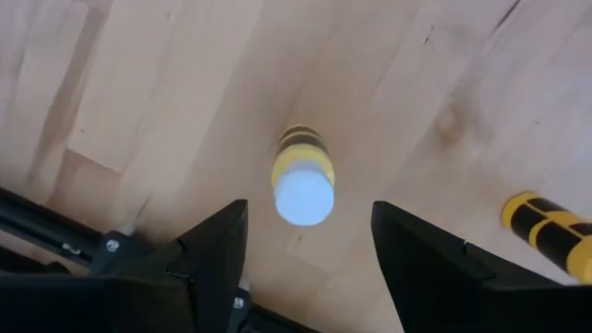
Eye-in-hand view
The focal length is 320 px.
| TCP delta to the black frame rail near (20, 223) | left by 21.6 cm, down by 7.9 cm and forward by 12.0 cm |
| fingertip distance (the white cap near (304, 179)) | 3.6 cm |
